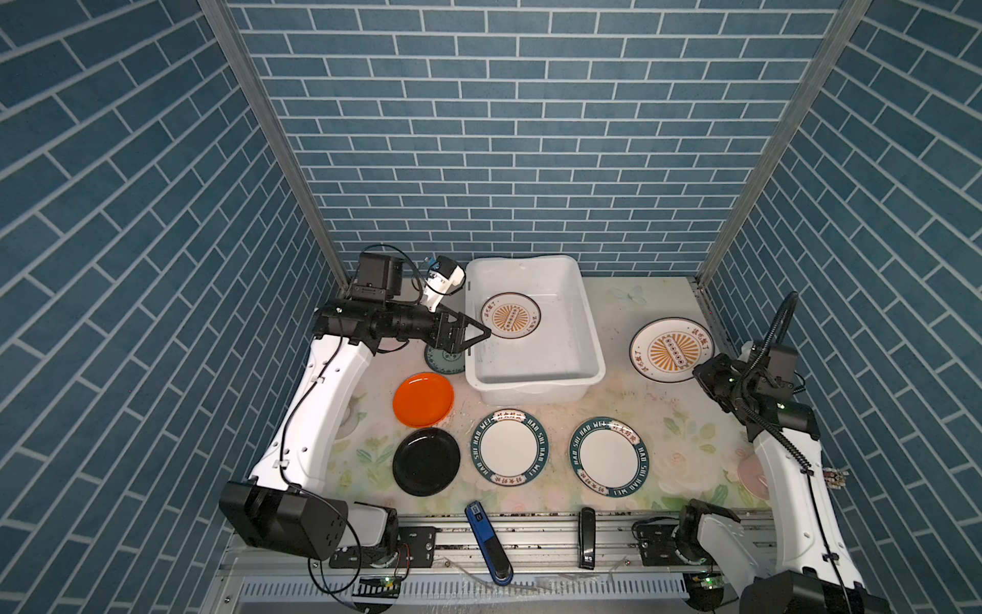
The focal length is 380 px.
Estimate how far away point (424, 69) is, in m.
0.803
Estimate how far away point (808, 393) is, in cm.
84.0
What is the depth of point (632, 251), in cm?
119.3
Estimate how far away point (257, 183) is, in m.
0.853
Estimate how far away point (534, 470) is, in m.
0.839
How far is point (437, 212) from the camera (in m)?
1.073
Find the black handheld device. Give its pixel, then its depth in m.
(587, 521), 0.748 m
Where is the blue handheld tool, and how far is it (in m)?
(488, 544), 0.733 m
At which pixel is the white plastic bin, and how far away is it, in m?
(542, 348), 1.059 m
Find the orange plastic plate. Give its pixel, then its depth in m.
(421, 399), 0.955 m
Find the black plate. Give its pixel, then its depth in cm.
(426, 462), 84.8 cm
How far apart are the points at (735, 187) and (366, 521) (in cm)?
116.6
